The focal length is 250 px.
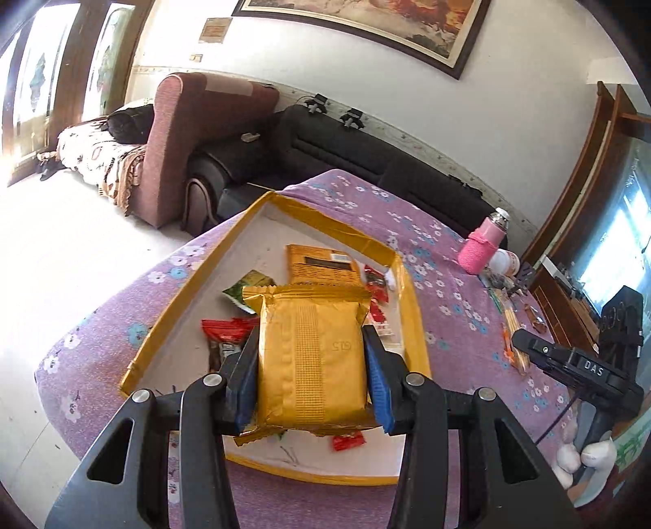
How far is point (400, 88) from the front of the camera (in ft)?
4.463

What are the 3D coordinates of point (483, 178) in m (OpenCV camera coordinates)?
(1.279, -0.667, 1.486)

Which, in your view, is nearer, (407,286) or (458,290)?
(407,286)

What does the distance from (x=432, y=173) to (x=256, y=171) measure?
1155mm

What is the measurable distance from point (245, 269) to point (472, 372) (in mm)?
351

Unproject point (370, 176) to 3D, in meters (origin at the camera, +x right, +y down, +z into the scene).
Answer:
(0.366, -0.576, 1.494)

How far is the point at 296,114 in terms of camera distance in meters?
1.468

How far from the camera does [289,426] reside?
0.256ft

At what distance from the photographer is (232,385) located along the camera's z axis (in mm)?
72

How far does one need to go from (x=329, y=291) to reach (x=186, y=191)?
57.71 inches

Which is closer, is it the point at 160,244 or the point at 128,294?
the point at 128,294

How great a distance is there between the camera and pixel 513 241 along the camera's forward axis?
63.39 inches

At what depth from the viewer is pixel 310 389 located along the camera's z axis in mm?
83

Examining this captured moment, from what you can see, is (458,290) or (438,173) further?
(438,173)

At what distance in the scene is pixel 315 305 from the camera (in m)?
0.103

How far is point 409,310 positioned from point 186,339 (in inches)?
9.94

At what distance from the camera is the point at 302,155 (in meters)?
1.500
